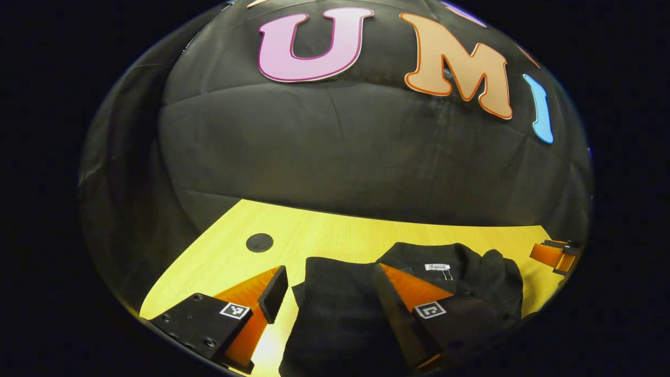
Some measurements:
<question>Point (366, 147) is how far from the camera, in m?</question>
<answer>0.353 metres.</answer>
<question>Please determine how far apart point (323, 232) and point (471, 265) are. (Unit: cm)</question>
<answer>29.1 centimetres.</answer>
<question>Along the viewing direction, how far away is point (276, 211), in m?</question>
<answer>0.372 metres.</answer>
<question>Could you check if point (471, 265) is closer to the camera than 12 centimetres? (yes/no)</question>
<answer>No.</answer>
